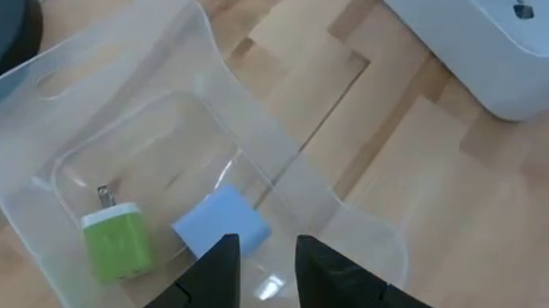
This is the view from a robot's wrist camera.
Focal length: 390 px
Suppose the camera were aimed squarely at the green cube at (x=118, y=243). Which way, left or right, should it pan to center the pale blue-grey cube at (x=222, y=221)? right
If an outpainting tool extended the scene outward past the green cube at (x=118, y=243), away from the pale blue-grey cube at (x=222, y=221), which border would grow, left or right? left
